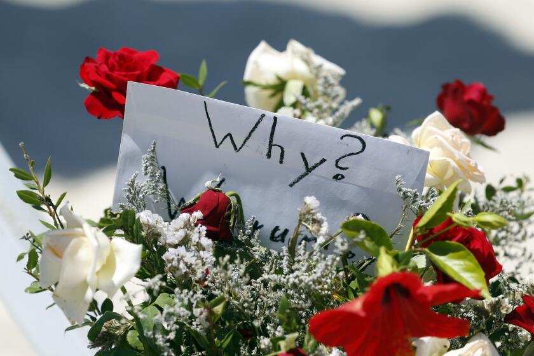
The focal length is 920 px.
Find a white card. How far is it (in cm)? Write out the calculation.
Pixel: (266, 161)
Opposite edges: (123, 130), (421, 189)
Size in the image = sqrt((421 - 123)**2 + (189 - 130)**2) = 304 px
Real size ~ 23.2 cm
Distance from the camera = focal length * real size / size in the image = 920 * 23.2 / 304 = 70.2 cm
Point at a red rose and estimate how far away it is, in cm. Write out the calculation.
Pixel: (117, 79)
Opposite edges: (86, 98), (170, 70)
Size in the image = sqrt((170 - 86)**2 + (98 - 70)**2) = 89 px
Real size ~ 7.3 cm
Distance from the camera = focal length * real size / size in the image = 920 * 7.3 / 89 = 75.5 cm
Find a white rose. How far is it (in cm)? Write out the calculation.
Pixel: (84, 265)
Opposite edges: (40, 281), (139, 245)
Size in the image = sqrt((139 - 40)**2 + (281 - 245)**2) = 105 px
Real size ~ 6.9 cm
Distance from the camera = focal length * real size / size in the image = 920 * 6.9 / 105 = 60.5 cm
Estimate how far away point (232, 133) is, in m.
0.698
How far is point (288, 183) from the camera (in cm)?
70.3
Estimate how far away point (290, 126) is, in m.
0.691
